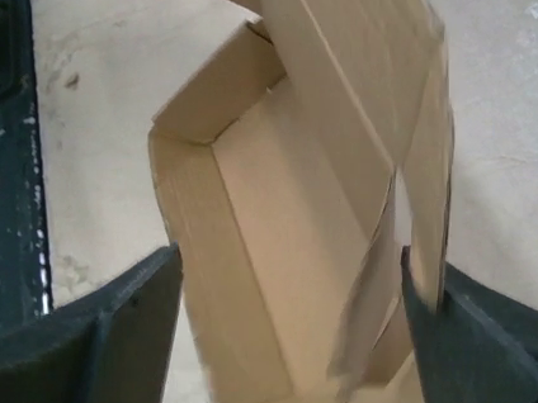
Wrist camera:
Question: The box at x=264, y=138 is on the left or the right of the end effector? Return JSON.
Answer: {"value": "left"}

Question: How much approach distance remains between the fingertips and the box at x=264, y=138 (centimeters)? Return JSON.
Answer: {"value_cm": 16.5}

